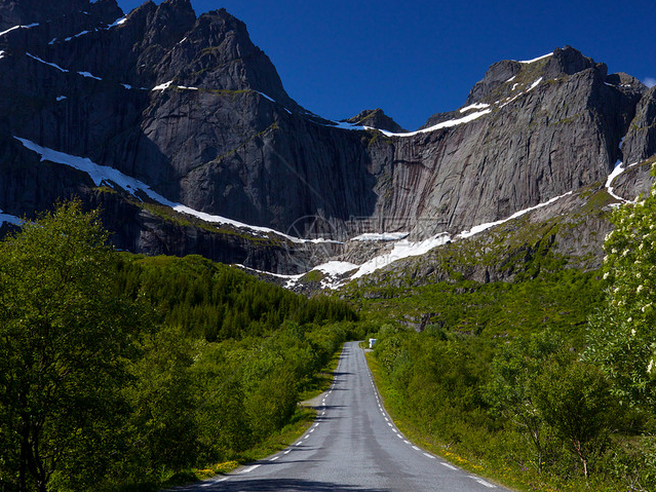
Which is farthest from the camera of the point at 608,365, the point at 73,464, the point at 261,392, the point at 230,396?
the point at 261,392

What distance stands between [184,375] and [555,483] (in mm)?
16262

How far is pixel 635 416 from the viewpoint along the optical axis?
920 inches

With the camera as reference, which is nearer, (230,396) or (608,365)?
(608,365)

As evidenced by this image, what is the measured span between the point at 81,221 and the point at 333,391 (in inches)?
2326

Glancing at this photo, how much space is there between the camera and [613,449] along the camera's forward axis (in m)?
22.5

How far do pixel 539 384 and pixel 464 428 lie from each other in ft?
44.8

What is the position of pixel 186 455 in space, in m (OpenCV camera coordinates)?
(-6.45, 9.68, 21.66)

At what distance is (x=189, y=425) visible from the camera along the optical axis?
71.6ft

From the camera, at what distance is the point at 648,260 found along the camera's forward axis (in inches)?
507

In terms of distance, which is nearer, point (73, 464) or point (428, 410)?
point (73, 464)

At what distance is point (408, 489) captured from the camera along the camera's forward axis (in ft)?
43.3

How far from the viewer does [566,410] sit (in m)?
21.9

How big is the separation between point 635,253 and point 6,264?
20500 mm

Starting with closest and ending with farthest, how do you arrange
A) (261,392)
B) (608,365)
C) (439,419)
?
(608,365), (439,419), (261,392)

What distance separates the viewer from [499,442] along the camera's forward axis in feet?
96.7

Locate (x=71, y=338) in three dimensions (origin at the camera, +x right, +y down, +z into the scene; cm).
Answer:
(-823, 299, 1547)

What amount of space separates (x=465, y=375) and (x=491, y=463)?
789 inches

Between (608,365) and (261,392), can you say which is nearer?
(608,365)

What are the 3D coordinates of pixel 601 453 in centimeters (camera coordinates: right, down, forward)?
(1429, 1084, 2262)

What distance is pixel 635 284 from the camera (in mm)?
13649

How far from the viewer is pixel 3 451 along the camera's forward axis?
14.9m

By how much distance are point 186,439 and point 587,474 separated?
1920cm
